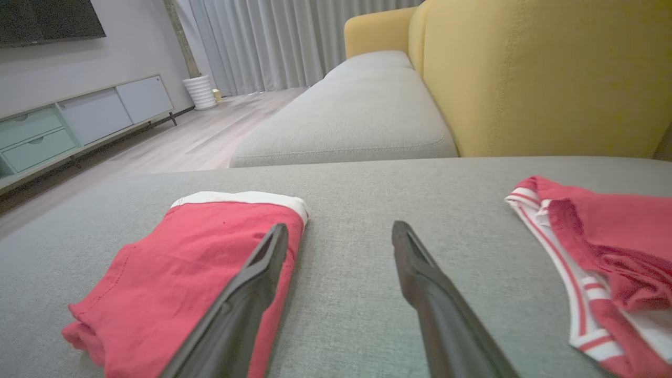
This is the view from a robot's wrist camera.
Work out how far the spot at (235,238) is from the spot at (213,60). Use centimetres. 433.1 centimetres
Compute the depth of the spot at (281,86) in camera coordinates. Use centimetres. 370.4 centimetres
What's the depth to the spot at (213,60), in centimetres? 359.0 centimetres
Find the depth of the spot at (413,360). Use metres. 0.153 metres
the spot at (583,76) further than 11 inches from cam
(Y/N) Y
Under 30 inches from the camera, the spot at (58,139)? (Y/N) N
